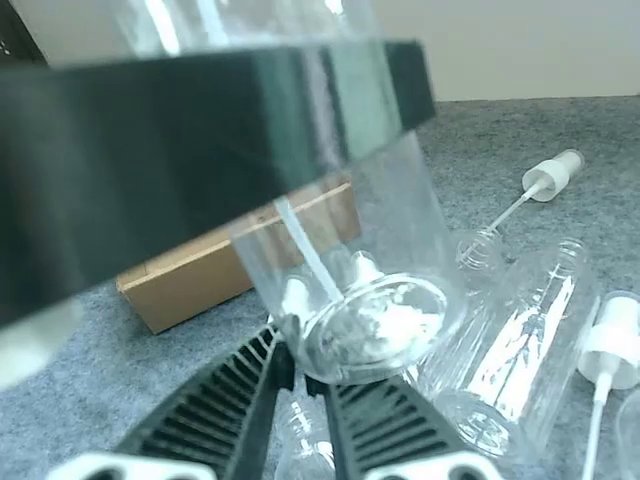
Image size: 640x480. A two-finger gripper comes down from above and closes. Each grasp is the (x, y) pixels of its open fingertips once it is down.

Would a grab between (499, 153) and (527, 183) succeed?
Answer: No

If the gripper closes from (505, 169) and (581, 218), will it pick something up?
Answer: Yes

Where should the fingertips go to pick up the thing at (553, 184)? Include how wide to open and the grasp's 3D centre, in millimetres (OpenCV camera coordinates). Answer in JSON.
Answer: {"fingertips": [[509, 180], [566, 207]], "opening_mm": 44, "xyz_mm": [131, -30, 289]}

